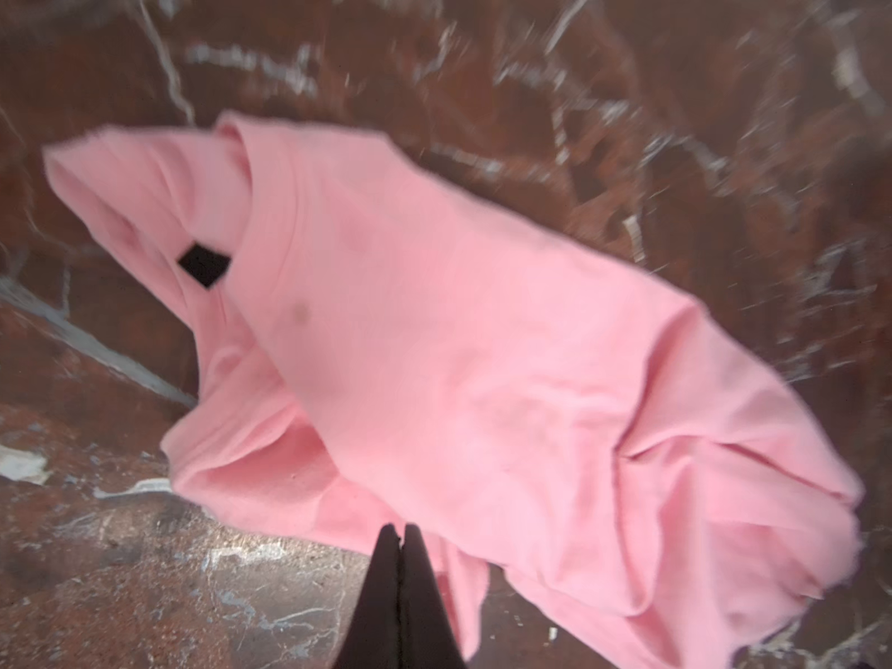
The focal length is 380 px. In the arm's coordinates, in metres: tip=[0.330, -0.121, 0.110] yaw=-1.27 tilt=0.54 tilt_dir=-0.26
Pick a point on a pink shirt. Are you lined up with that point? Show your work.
Pink shirt: pixel (452, 374)
Where the gripper would land: (354, 471)
Gap right in the image ≈ 0.046 m
Gap up in the image ≈ 0.032 m
Image right, in the arm's axes = (cos(yaw), sin(yaw)) = (cos(-1.27), sin(-1.27)) = (0.296, -0.955)
Image up, in the arm's axes = (-sin(yaw), cos(yaw)) = (0.955, 0.296)
Move = gap right × image right + gap up × image up = 0.046 × (0.296, -0.955) + 0.032 × (0.955, 0.296) = (0.044, -0.034) m
New position = tip + move = (0.330, -0.121) + (0.044, -0.034) = (0.374, -0.155) m
Length of the move = √(0.044² + (-0.034)²) = 0.056 m
Lined up (within 0.02 m)? 0.056 ≥ 0.02, so no
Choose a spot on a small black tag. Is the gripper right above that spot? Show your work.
Small black tag: pixel (203, 263)
Where the gripper would land: (354, 471)
Gap right in the image ≈ -0.057 m
Gap up in the image ≈ 0.076 m
Image right, in the arm's axes = (cos(yaw), sin(yaw)) = (cos(-1.27), sin(-1.27)) = (0.296, -0.955)
Image up, in the arm's axes = (-sin(yaw), cos(yaw)) = (0.955, 0.296)
Move = gap right × image right + gap up × image up = -0.057 × (0.296, -0.955) + 0.076 × (0.955, 0.296) = (0.056, 0.077) m
New position = tip + move = (0.330, -0.121) + (0.056, 0.077) = (0.386, -0.044) m
Length of the move = √(0.056² + 0.077²) = 0.095 m
Lined up (within 0.02 m)? 0.095 ≥ 0.02, so no
